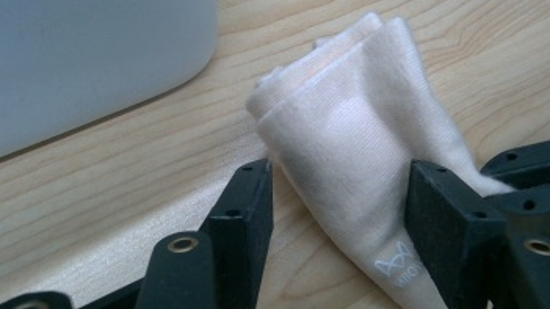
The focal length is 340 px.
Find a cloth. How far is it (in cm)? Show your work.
Pixel: (348, 113)
Endpoints: (317, 220), (458, 132)
Size in the image = √((458 - 317)² + (220 - 132)²) = 166 px
Actual size ≈ 4.5 cm
Depth = focal length × actual size / size in the image = 340 × 4.5 / 166 = 9.2 cm
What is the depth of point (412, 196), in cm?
8.9
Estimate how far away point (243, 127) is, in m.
0.134
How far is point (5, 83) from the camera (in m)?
0.093
